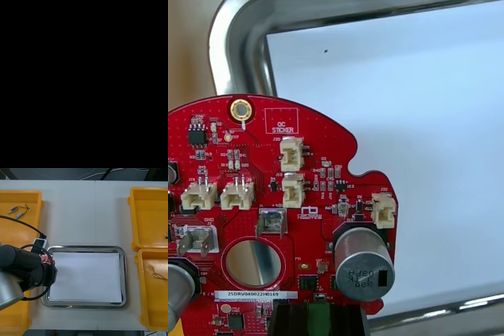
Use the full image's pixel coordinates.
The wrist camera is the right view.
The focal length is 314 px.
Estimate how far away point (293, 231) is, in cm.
10.3
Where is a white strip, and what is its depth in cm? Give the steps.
Pixel: (256, 294)
Endpoints: (214, 295), (297, 295)
Span in pixels = 297 - 214 = 83 px
True span ≈ 2.9 cm
Distance from the camera = focal length * true span / span in pixels = 314 * 2.9 / 83 = 11.0 cm
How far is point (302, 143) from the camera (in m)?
0.095
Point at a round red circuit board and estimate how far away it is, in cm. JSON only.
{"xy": [265, 190], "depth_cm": 10.0}
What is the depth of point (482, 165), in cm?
21.7
